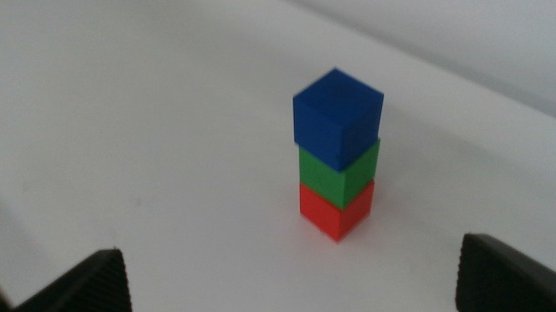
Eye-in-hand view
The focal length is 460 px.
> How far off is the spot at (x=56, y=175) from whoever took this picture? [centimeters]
Depth: 49.1 cm.
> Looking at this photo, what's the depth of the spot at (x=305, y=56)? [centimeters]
It's 61.9 cm away.
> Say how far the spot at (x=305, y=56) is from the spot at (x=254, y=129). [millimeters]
That's roughly 151 mm.
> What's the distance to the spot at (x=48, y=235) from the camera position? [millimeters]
The spot at (x=48, y=235) sits about 439 mm away.
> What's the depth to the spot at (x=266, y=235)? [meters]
Roughly 0.435 m from the viewpoint.
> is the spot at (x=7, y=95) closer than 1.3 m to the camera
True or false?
True.
